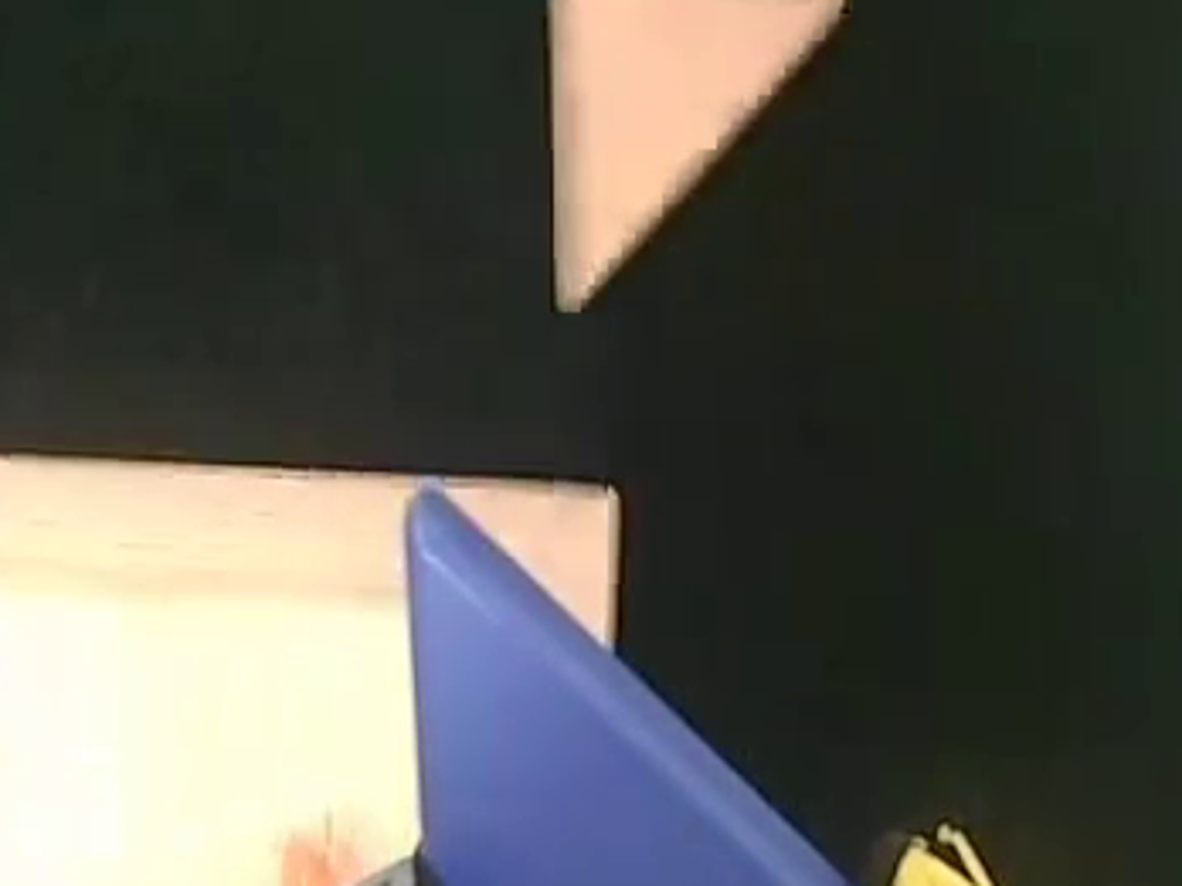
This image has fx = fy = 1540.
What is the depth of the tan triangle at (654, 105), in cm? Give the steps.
Real size: about 2.5 cm
Edge pixels: (548, 10), (715, 159)
Size in the image = sqrt((715 - 548)^2 + (159 - 10)^2) = 224 px
Distance = focal length * real size / size in the image = 1540 * 2.5 / 224 = 17.2 cm
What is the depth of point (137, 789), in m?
0.16
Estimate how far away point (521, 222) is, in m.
0.18
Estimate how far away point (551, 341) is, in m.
0.18
